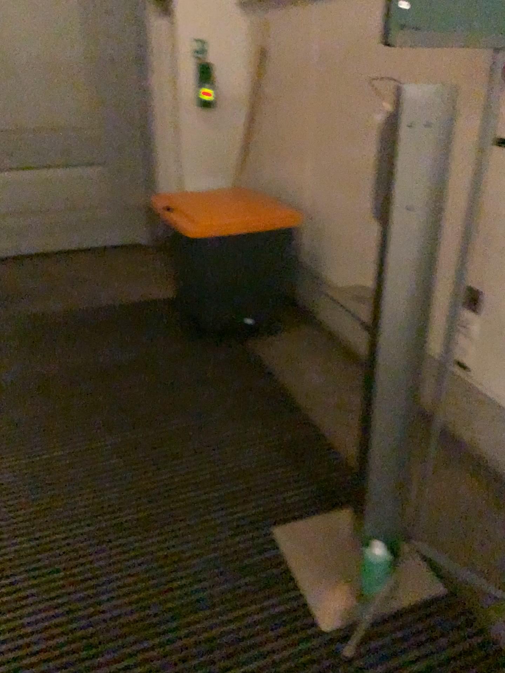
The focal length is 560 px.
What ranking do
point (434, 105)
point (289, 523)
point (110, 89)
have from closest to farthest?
point (434, 105)
point (289, 523)
point (110, 89)

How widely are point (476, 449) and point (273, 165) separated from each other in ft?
6.35

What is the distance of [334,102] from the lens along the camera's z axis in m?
2.58

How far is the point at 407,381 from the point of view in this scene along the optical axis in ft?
4.86

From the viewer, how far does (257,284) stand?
3.03m

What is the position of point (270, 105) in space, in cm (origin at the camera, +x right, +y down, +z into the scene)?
(11, -126, 317)

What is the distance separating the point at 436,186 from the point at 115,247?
3.65 meters

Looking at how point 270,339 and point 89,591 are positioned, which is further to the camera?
point 270,339

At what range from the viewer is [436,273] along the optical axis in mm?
2055

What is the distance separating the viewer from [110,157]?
14.4ft

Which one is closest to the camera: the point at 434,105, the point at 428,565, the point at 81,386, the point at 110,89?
the point at 434,105

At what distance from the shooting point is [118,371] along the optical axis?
2.71m

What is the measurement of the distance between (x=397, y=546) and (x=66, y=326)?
216 centimetres

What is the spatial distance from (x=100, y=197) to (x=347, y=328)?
103 inches

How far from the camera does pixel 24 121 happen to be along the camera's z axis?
13.3 feet

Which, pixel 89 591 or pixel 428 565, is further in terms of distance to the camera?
pixel 428 565

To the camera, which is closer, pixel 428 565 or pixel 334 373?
pixel 428 565

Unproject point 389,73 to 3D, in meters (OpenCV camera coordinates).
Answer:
(0.53, -0.99, 2.18)

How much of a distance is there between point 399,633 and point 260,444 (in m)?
0.88

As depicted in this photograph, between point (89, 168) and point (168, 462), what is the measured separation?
9.88 ft

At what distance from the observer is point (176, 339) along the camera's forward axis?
3.03 m

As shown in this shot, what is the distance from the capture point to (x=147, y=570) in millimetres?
1671

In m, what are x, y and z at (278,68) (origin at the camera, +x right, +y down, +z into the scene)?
(0.15, -1.40, 3.03)
